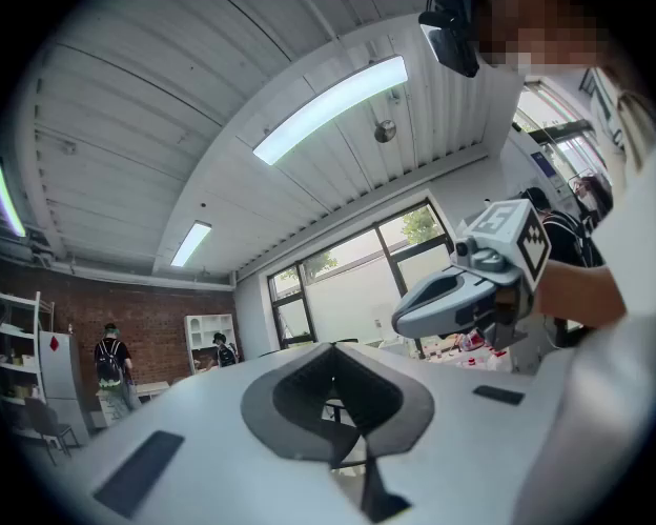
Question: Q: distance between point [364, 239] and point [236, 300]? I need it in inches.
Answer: It comes to 137.8 in.

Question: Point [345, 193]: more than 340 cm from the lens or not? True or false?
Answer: False

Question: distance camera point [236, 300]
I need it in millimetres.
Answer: 3757 mm.

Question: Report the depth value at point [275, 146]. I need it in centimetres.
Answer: Roughly 102.0 cm.

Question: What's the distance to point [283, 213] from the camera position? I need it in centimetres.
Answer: Roughly 230.4 cm.

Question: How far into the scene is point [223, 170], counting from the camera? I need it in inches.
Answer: Roughly 53.1 in from the viewpoint.

